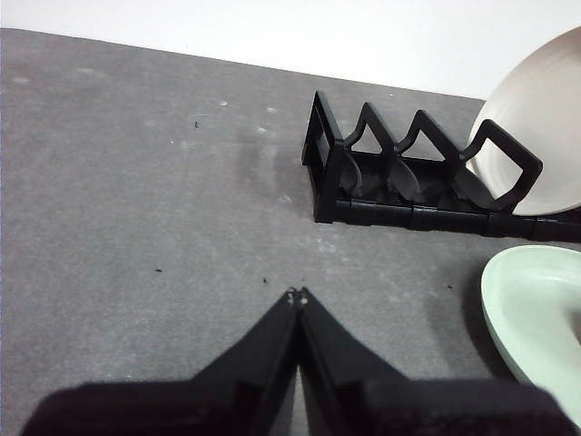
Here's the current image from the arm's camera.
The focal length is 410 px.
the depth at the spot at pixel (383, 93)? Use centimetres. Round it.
71 cm

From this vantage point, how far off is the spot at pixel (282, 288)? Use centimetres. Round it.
29 cm

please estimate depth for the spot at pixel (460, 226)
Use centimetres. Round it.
39 cm

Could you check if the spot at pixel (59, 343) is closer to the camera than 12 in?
Yep

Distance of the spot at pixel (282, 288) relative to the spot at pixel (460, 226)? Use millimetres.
195 mm

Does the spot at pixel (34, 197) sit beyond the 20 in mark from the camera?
Nope

